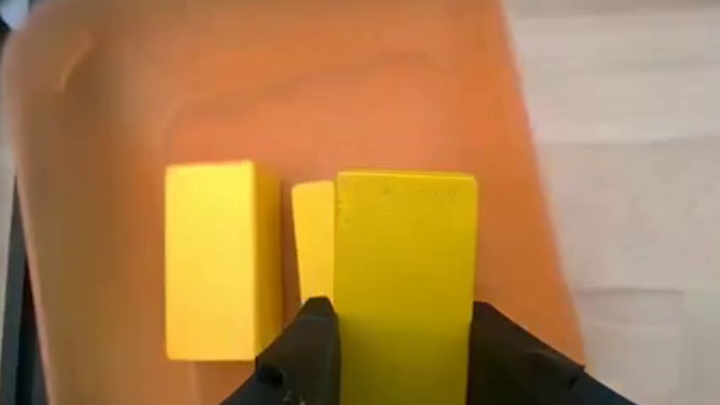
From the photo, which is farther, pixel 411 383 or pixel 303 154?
pixel 303 154

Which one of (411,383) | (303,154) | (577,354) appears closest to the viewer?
(411,383)

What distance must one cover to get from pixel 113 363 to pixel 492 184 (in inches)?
5.60

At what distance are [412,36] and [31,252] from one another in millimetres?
146

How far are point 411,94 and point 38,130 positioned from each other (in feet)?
0.407

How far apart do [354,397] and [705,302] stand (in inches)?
5.47

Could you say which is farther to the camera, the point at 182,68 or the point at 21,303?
the point at 182,68

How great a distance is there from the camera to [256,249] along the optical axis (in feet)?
0.531

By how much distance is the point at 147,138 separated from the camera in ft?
0.662

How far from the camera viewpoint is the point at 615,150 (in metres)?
0.187

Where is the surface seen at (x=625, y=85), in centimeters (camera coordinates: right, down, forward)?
(9.0, -3.9, 19.0)

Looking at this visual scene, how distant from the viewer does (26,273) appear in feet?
0.609

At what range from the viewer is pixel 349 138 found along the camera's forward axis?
19.9 centimetres

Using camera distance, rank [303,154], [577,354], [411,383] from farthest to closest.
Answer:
[303,154] > [577,354] > [411,383]

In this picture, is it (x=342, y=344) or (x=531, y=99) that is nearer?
(x=342, y=344)

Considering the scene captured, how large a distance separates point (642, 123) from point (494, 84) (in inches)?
2.01

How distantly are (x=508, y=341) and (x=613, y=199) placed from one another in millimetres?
118

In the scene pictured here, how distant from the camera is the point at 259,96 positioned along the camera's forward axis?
20.5 centimetres

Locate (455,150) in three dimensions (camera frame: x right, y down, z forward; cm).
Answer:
(3.3, -1.8, 19.3)

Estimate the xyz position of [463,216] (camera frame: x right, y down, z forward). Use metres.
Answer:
(0.018, 0.003, 0.094)

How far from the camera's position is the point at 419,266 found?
95mm

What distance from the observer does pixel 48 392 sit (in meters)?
0.166

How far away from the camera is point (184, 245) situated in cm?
16.5
